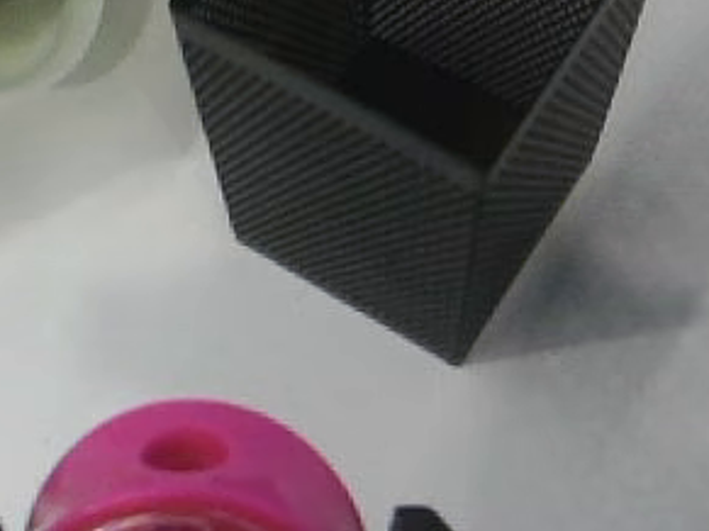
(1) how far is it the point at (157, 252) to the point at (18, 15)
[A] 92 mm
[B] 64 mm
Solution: A
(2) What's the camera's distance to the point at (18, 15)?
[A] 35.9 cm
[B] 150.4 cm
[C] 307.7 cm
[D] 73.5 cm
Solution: A
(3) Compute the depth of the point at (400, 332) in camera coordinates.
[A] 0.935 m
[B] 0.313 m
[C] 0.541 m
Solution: B
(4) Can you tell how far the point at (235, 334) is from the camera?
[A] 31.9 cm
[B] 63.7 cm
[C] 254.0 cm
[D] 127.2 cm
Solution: A
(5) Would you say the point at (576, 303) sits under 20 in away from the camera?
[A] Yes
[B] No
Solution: A
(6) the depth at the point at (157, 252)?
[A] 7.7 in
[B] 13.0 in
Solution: B
